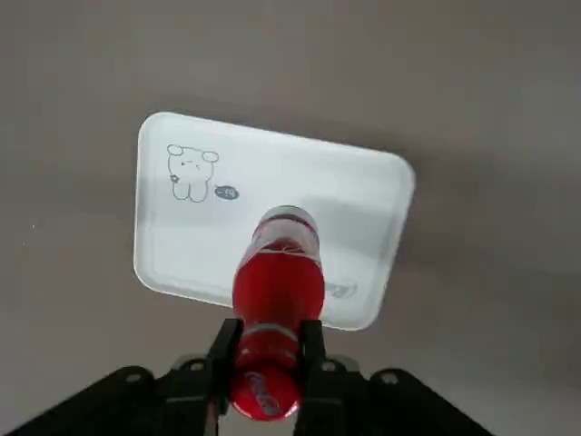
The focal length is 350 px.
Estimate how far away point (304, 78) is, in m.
0.365
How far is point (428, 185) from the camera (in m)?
0.386
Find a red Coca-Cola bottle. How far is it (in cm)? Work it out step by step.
Location: (279, 285)
Edge pixels: (235, 312), (319, 314)
Span in pixels = sqrt((319 - 235)^2 + (314 - 312)^2) = 84 px
Actual span: about 4.0 cm
Distance = focal length * actual span / span in pixels = 350 * 4.0 / 84 = 16.7 cm
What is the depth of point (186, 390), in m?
0.095
